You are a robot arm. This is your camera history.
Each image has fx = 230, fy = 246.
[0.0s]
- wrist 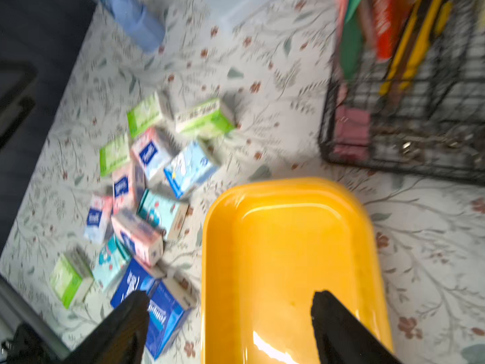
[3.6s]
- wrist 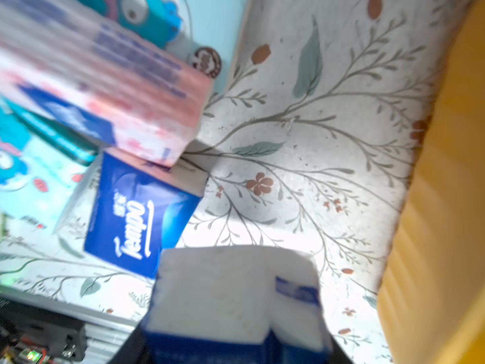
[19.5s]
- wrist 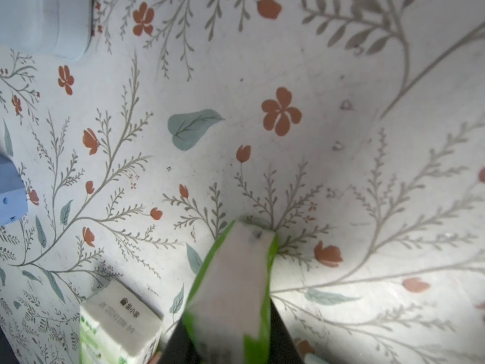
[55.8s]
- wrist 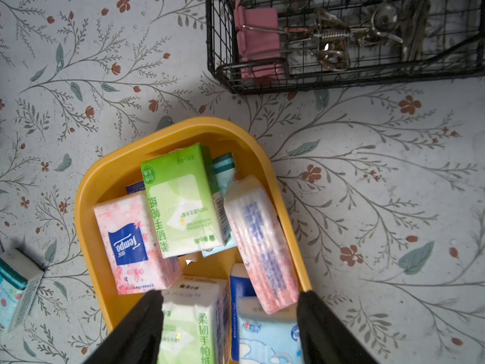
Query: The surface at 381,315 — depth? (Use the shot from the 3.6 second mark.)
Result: I'd estimate 16.3 cm.
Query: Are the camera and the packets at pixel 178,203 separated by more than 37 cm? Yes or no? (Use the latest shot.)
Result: No.
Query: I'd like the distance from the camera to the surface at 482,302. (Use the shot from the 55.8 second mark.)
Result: It's roughly 20.1 cm from the lens.
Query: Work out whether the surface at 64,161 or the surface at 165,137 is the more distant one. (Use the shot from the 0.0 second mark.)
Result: The surface at 64,161.
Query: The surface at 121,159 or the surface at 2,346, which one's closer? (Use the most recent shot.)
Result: The surface at 121,159, by the look of it.
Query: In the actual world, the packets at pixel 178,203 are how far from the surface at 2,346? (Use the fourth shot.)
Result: 38.3 cm or so.
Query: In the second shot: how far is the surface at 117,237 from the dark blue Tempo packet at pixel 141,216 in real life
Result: Close to 2.4 cm.
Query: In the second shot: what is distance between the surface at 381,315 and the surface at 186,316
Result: The distance is about 15.9 cm.
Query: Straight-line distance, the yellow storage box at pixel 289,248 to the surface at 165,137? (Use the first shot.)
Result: Around 26.8 cm.
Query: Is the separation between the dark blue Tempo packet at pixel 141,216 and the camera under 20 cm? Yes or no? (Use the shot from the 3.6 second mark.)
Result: Yes.
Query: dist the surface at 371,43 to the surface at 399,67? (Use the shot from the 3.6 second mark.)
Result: I'd say 1.8 cm.
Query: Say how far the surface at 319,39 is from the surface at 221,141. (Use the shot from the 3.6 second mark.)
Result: Just about 6.9 cm.
